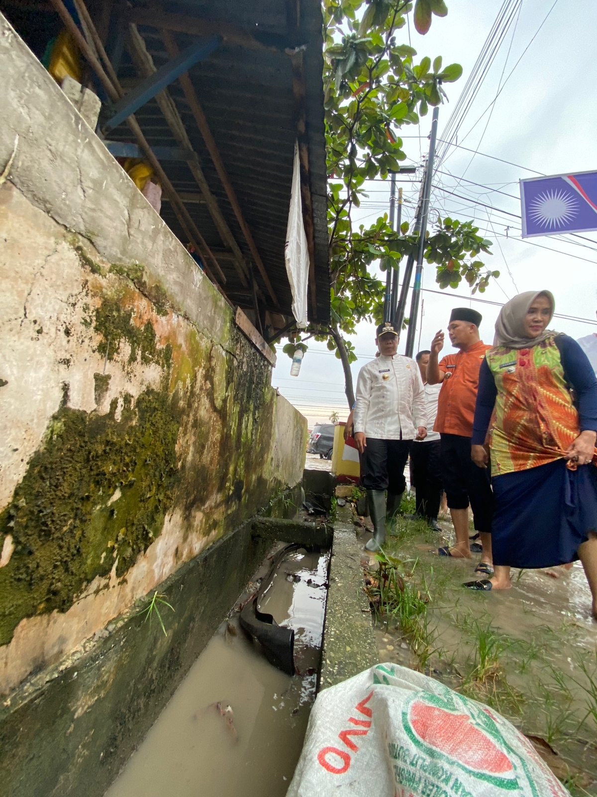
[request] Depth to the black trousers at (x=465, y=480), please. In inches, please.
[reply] From where the picture was taken, the black trousers at (x=465, y=480) is about 100.0 in away.
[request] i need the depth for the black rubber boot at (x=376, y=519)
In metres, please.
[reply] From where the picture was taken, the black rubber boot at (x=376, y=519) is about 2.652 m away.
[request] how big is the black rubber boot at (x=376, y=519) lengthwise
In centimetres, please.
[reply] Lengthwise, the black rubber boot at (x=376, y=519) comes in at around 34.4 cm.
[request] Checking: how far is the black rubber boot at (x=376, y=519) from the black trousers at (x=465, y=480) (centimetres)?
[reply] Measured point to point, the black rubber boot at (x=376, y=519) and the black trousers at (x=465, y=480) are 54.1 cm apart.
